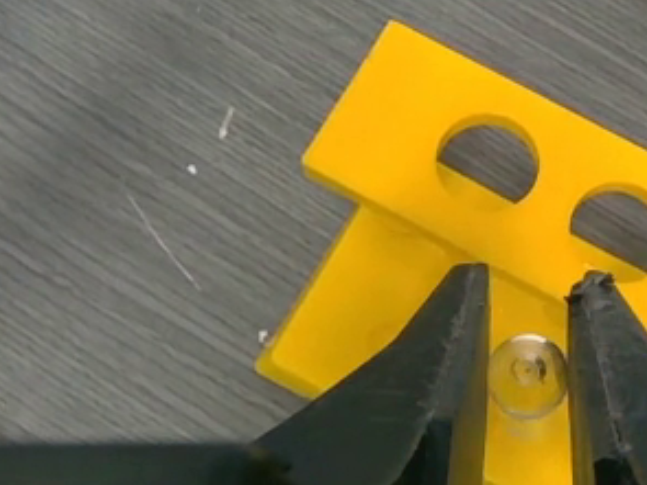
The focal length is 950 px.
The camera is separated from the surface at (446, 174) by 8.0 in.
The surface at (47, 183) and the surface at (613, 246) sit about 6.7 in from each other.
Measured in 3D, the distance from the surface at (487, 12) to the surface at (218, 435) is 6.1 in.
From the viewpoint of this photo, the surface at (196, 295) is 11.5 in away.
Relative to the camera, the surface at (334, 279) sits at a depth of 10.8 in.
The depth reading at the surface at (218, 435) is 11.1 in.
